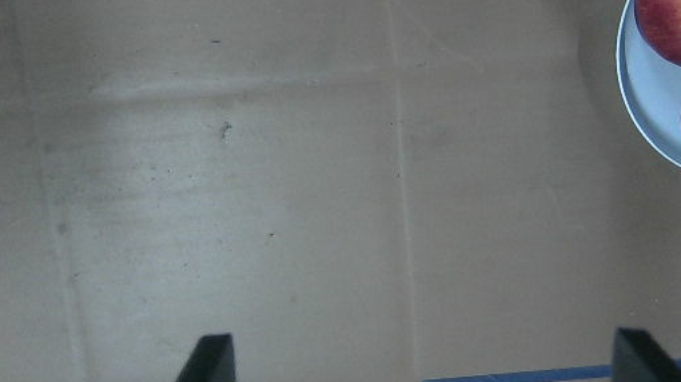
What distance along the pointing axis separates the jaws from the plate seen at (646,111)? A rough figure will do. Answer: Approx. 27 cm
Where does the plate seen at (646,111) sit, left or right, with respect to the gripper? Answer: Right
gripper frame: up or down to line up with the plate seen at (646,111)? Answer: Up
